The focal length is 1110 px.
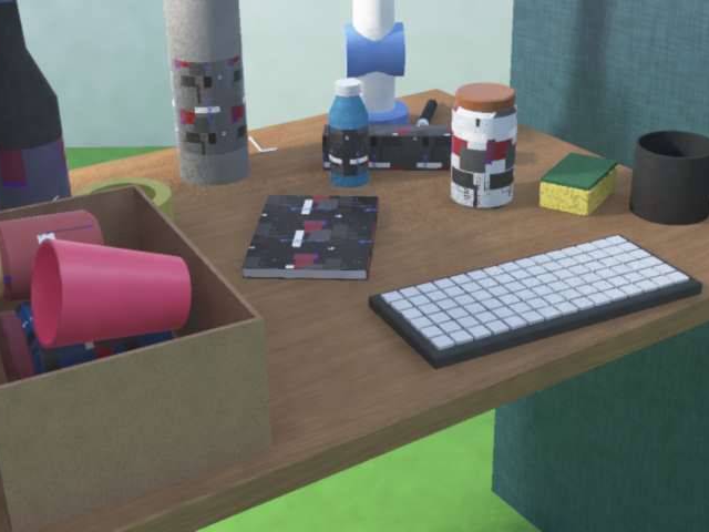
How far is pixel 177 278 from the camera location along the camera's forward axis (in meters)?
0.865

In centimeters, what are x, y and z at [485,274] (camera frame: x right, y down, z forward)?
(13.0, 0.8, 109.5)

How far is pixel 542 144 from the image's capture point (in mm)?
1465

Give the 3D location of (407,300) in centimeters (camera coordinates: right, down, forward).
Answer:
(5.0, 3.3, 104.9)

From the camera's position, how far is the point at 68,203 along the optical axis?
102.2cm

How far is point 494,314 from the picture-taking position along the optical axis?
1025 millimetres

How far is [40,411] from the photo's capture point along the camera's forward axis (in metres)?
0.756

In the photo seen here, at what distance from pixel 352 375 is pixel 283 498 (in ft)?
4.059

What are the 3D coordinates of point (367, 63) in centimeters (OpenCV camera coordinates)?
(1.7, -26.4, 144.6)

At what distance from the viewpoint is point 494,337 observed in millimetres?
991

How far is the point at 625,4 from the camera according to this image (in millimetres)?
1527

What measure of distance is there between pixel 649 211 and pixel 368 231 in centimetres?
31.8

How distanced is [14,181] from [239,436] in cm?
38.9

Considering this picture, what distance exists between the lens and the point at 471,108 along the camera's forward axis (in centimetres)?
122.4

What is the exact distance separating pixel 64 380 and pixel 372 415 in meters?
0.266

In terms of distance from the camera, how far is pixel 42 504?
786mm

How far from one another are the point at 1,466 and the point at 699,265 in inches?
28.46

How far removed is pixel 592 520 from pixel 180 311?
4.045 feet
